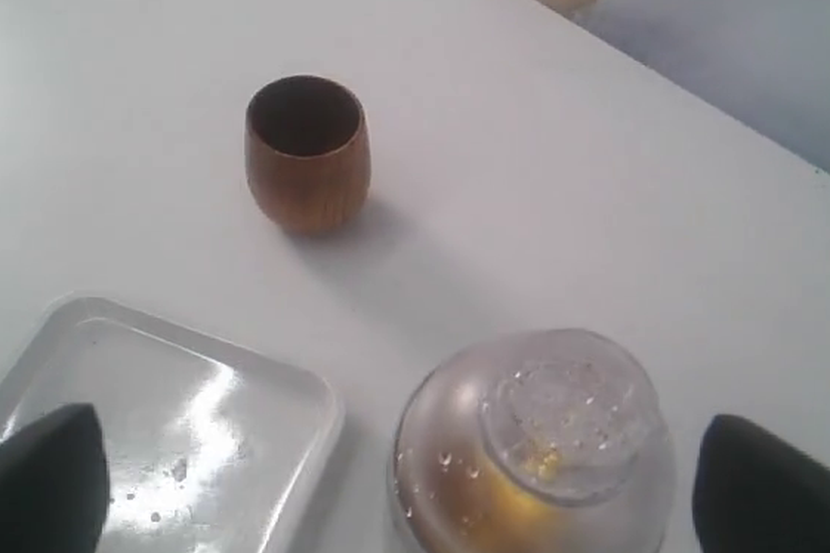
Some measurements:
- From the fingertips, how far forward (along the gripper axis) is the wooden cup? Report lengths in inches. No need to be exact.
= 13
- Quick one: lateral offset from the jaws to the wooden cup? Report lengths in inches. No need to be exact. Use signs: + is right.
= -2
